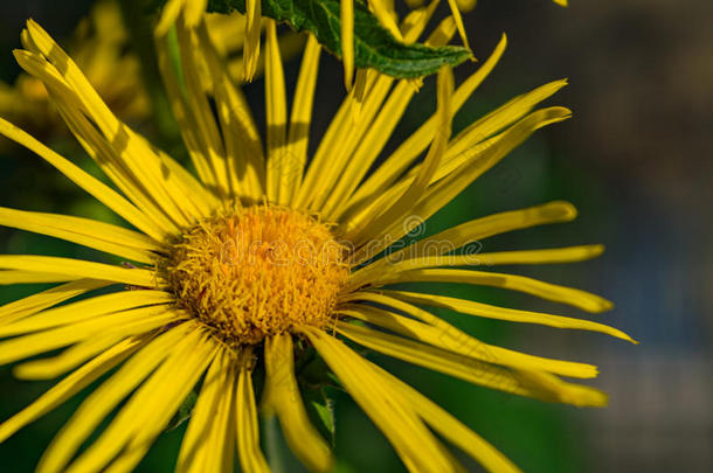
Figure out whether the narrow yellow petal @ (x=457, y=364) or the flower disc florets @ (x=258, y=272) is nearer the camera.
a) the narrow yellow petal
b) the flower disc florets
a
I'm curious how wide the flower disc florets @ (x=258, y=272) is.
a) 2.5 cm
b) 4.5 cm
a
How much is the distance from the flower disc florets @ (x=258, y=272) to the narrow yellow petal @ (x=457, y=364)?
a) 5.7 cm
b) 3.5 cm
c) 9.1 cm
b
